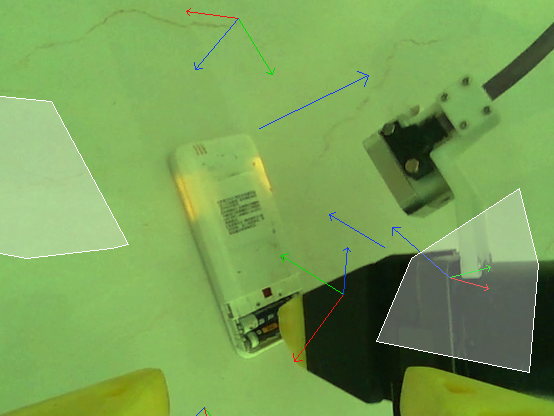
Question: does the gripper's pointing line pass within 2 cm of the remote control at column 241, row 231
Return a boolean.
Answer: False

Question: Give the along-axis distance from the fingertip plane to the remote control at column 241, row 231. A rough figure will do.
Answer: Approx. 15 cm.

